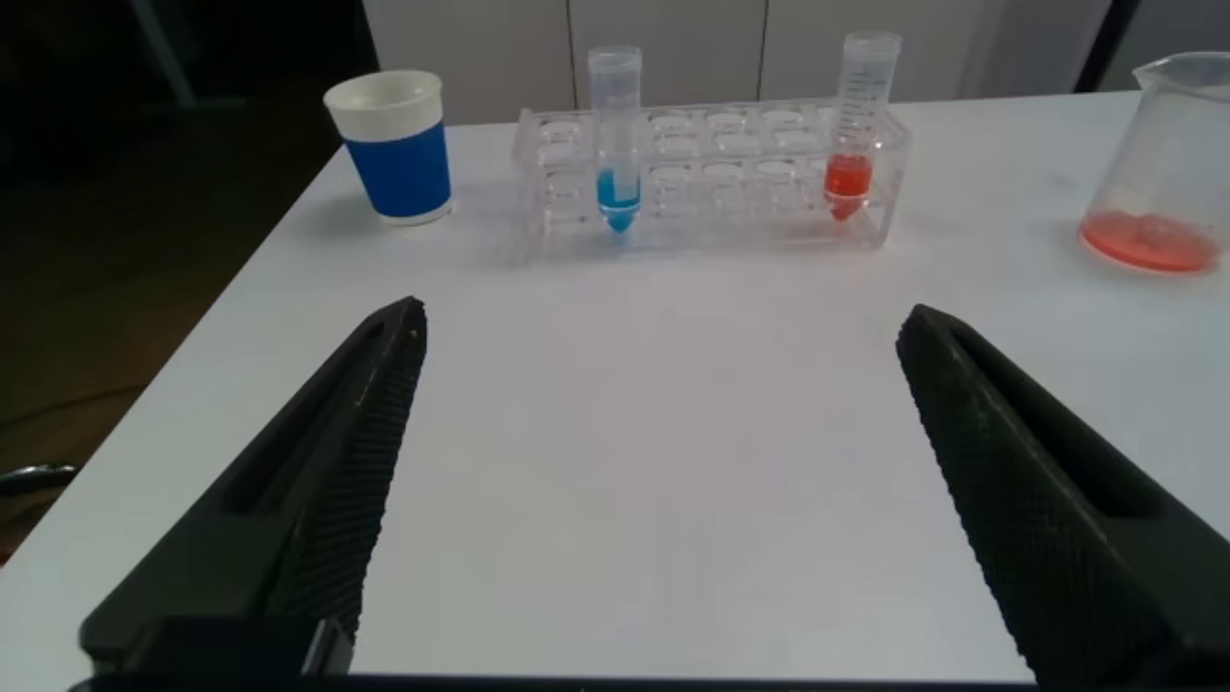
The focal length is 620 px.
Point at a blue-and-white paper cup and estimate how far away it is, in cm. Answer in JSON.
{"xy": [387, 108], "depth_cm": 39.5}
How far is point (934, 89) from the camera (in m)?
1.096
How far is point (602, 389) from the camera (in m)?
0.321
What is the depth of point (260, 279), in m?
0.419
